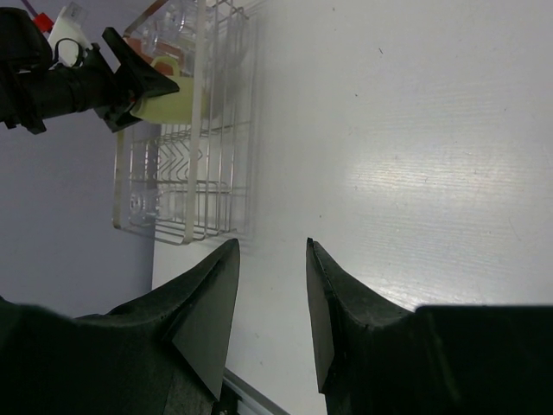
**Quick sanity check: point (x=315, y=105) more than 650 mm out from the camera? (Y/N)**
N

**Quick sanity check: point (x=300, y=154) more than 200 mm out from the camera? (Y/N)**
Y

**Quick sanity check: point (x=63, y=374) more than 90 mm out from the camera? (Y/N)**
N

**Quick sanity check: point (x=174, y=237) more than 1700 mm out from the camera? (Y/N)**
N

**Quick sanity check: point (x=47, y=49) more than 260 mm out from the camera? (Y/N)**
Y

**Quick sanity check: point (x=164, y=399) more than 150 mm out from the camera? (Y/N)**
N

